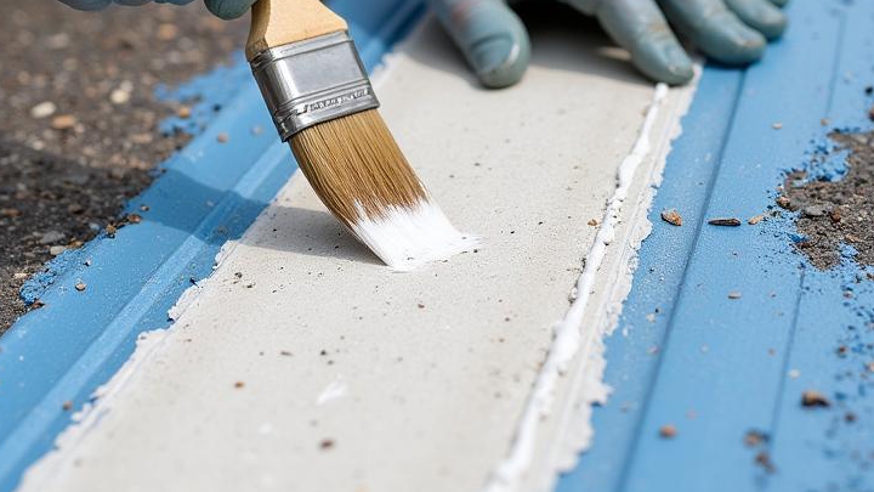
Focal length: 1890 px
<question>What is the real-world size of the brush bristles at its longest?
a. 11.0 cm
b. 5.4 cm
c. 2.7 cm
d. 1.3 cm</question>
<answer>b</answer>
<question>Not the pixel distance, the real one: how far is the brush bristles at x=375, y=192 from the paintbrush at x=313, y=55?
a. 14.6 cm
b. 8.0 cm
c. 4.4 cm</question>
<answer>c</answer>
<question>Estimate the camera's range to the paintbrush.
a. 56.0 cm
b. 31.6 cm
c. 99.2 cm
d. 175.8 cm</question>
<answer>a</answer>
